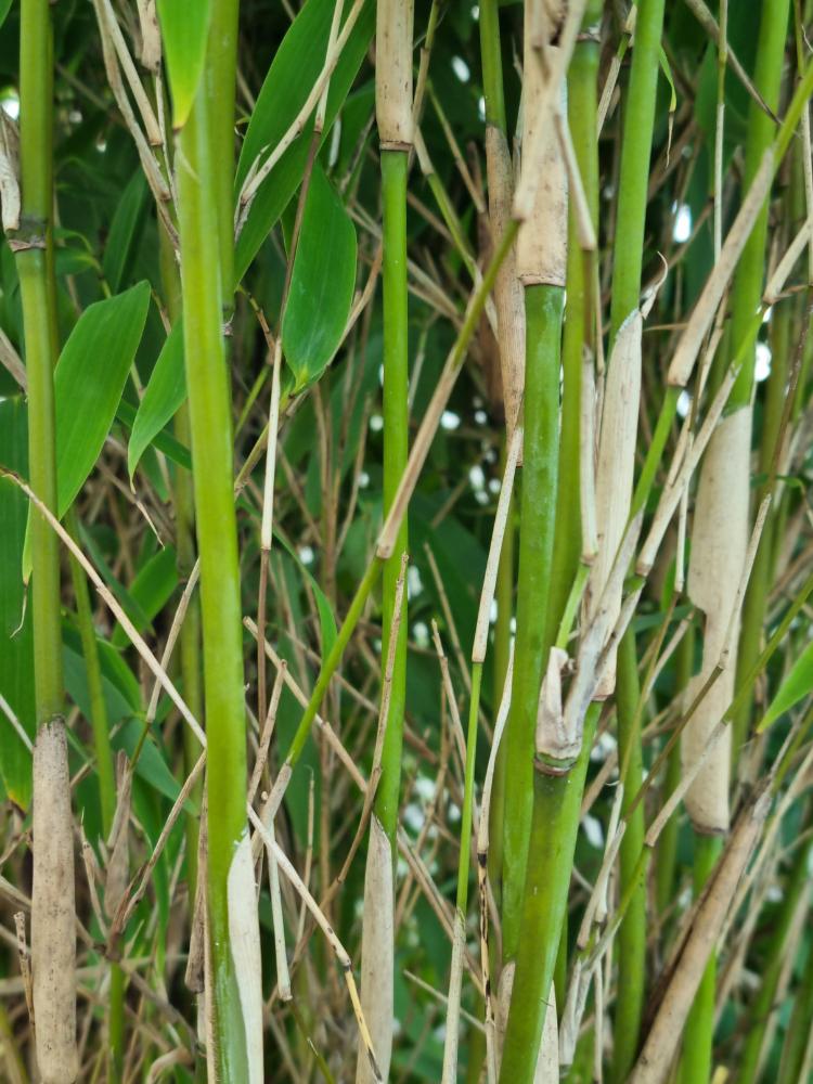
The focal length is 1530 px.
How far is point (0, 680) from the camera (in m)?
0.581
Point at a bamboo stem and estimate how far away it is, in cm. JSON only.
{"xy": [529, 589], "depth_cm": 46.7}
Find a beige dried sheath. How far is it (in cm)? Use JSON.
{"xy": [717, 609], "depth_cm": 57.6}
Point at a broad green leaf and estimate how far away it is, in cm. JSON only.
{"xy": [93, 384], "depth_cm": 53.8}
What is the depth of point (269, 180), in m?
0.514
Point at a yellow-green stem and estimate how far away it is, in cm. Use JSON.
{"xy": [216, 570], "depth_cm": 44.3}
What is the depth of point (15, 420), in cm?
62.0
